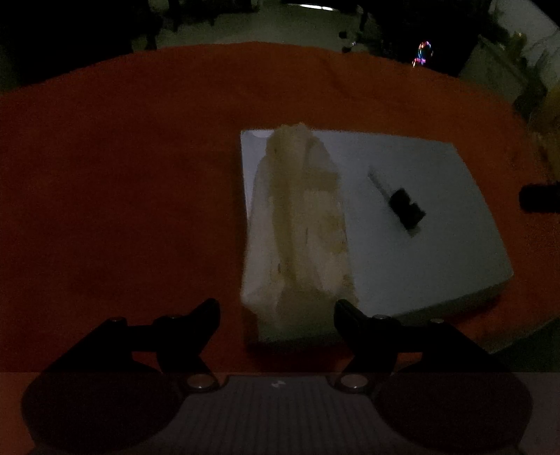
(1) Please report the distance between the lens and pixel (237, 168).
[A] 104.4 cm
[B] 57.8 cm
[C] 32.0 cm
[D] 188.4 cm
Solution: [C]
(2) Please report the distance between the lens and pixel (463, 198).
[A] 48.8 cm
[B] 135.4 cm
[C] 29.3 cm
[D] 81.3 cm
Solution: [C]
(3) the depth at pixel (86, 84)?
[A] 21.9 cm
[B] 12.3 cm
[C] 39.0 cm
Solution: [C]
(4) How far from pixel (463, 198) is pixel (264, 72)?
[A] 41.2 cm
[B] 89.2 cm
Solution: [A]
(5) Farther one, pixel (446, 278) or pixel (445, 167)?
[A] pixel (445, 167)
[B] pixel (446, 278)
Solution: [A]
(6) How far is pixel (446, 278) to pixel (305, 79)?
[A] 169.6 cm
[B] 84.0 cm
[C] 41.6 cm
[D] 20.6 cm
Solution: [C]
